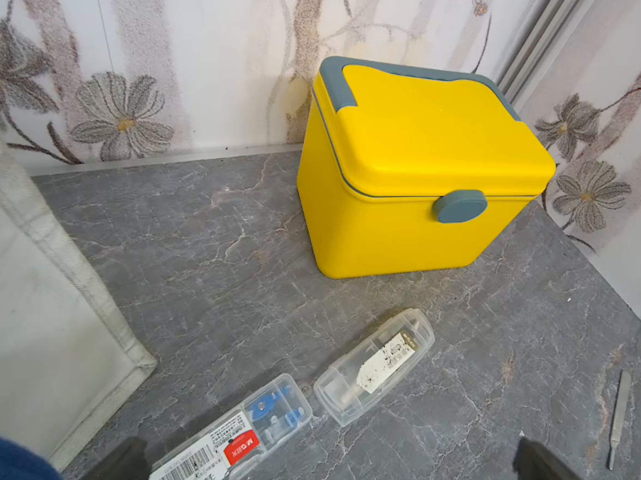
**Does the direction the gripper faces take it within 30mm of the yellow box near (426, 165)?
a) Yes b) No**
b

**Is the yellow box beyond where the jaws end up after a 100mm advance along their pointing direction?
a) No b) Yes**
b

